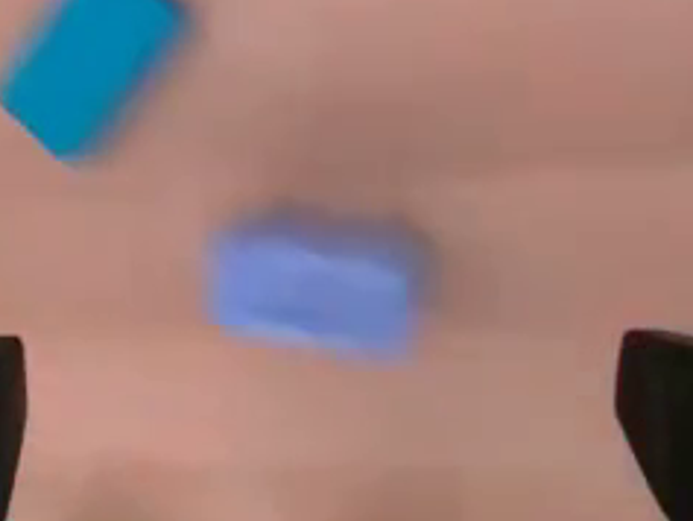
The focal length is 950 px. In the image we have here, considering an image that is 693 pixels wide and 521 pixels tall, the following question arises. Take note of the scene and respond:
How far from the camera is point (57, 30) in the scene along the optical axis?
0.285m

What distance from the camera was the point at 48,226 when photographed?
0.320 meters

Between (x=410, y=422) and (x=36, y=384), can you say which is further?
(x=36, y=384)

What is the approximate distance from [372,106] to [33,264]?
13.2 cm

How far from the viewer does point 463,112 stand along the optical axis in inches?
11.21

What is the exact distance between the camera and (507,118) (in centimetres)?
28.3

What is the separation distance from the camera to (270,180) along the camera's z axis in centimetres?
30.1

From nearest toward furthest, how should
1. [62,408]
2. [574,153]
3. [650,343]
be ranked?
[650,343] < [574,153] < [62,408]

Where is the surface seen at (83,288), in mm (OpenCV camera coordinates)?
(-92, 9, 323)

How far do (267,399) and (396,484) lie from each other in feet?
0.165

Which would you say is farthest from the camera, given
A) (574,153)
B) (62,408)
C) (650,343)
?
(62,408)

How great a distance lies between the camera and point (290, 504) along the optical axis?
32.8 centimetres

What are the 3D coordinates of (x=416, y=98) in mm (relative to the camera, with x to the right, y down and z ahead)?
(20, -49, 286)

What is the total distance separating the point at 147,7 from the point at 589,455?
7.54 inches

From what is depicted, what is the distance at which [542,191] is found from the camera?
28.6cm

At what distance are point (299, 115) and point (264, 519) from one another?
14.0 centimetres

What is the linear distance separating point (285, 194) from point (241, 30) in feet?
0.174

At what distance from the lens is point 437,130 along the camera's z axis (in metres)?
0.287

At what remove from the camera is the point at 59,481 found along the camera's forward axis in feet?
1.131

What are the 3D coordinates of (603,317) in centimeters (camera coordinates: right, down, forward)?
(7.5, 1.6, 29.2)

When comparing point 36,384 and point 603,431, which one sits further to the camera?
point 36,384

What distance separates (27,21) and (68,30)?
0.029 m

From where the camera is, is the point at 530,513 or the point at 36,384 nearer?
the point at 530,513
